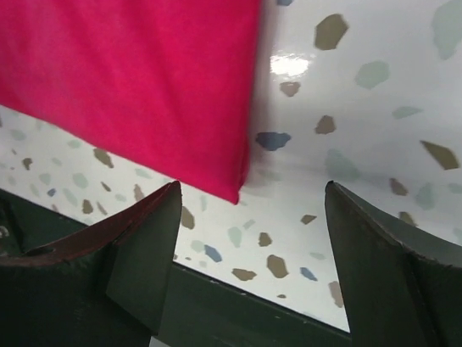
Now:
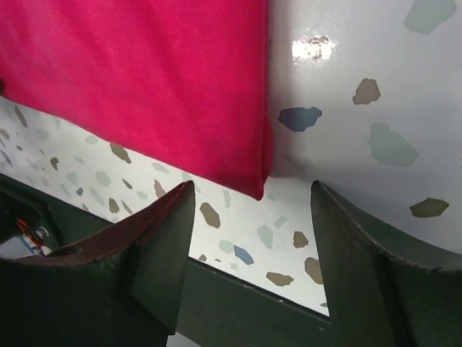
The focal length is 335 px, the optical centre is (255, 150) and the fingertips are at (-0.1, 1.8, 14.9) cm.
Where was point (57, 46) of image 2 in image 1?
[61, 61]
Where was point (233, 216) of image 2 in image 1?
[207, 219]
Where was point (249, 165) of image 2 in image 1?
[230, 173]
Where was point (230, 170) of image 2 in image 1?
[212, 176]
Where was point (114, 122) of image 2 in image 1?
[107, 132]
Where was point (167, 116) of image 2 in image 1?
[161, 131]
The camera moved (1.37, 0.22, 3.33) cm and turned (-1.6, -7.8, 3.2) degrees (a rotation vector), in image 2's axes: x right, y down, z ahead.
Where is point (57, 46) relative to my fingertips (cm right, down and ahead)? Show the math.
In image 1: (61, 61)
Lens distortion: small
Corrected for the turn = (61, 61) rotated by (1.6, 7.8, -3.2) degrees = (112, 66)
Parallax in x = 112 − 57 = 55 px
Pixels from centre = 112 − 255 = -143 px
Depth = (focal length × move right − pixels from centre × move ahead) / parallax = (335 × 1.37 − (-143) × 3.33) / 55 = (458.95 − (-476.19)) / 55 = 935.14 / 55 = 17.0 cm
Right of the camera ≈ -10.2 cm
Down from the camera ≈ -5.4 cm
From the fingertips = (right, down, depth) − fingertips = (-10.2, -5.4, 17.0) − (-0.1, 1.8, 14.9) = (-10.1, -7.2, 2.1) cm
Would closing now pinch that exact spot? no
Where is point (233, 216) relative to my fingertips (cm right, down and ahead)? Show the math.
In image 1: (207, 219)
Lens distortion: small
Corrected for the turn = (207, 219) rotated by (1.6, 7.8, -3.2) degrees = (257, 210)
Parallax in x = 257 − 233 = 24 px
Pixels from centre = 257 − 255 = 2 px
Depth = (focal length × move right − pixels from centre × move ahead) / parallax = (335 × 1.37 − 2 × 3.33) / 24 = (458.95 − 6.66) / 24 = 452.29 / 24 = 18.8 cm
Right of the camera = (x − centre x) × depth / focal length = (233 − 255) × 18.8 / 335 = -1.2 cm
Down from the camera = (y − centre y) × depth / focal length = (216 − 150) × 18.8 / 335 = 3.7 cm
From the fingertips = (right, down, depth) − fingertips = (-1.2, 3.7, 18.8) − (-0.1, 1.8, 14.9) = (-1.1, 1.9, 3.9) cm
Would closing now pinch that exact spot? no
